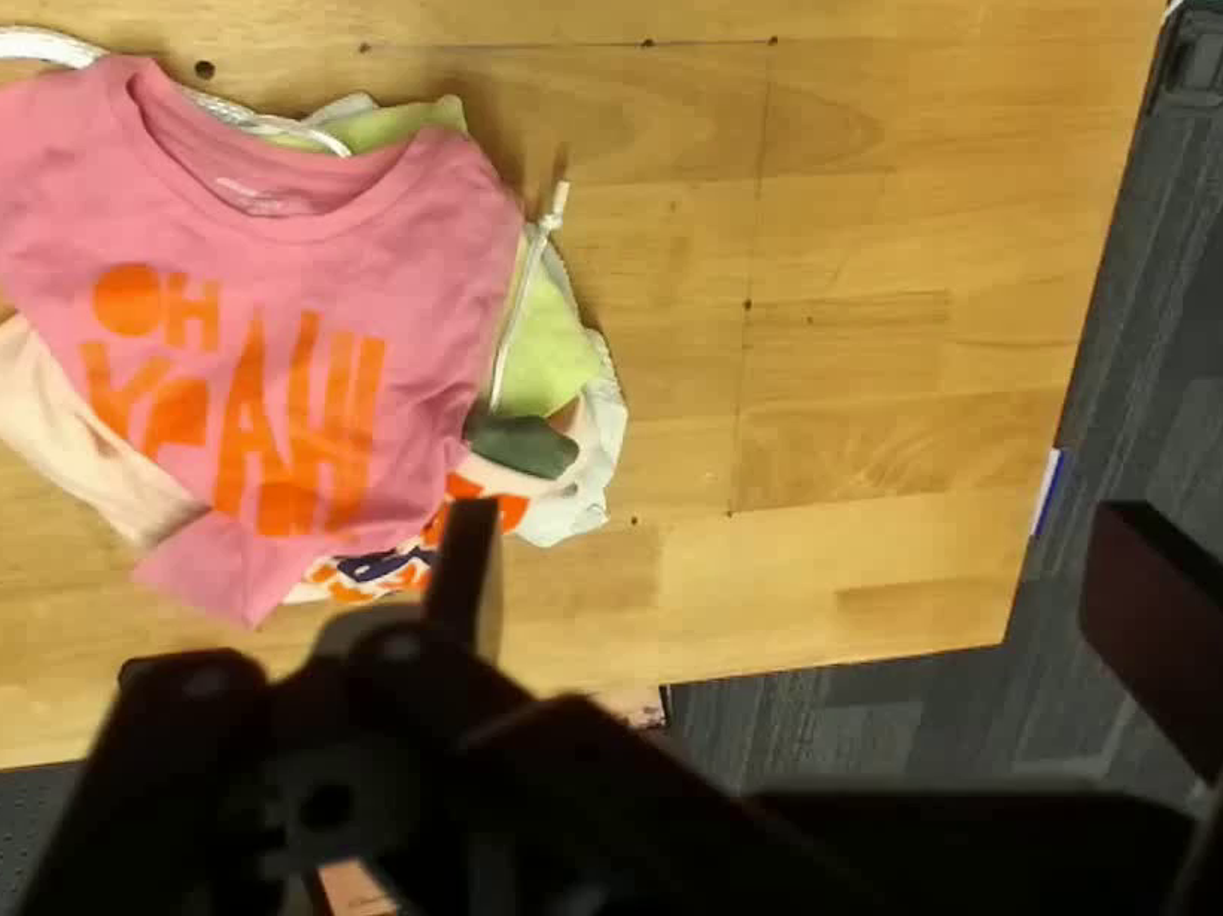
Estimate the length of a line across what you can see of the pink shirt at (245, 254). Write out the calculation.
True size ~ 27.1 cm
Opposite edges: (126, 57), (414, 534)
Apparent size = sqrt((414 - 126)**2 + (534 - 57)**2) = 557 px
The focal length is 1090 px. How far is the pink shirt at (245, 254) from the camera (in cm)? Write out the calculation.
Depth = focal length * true size / apparent size = 1090 * 27.1 / 557 = 53.0 cm
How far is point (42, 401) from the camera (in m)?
0.60
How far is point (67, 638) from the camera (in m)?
0.69
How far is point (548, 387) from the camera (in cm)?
55.9
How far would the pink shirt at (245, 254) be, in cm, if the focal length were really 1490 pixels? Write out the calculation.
Depth = focal length * true size / apparent size = 1490 * 27.1 / 557 = 72.5 cm
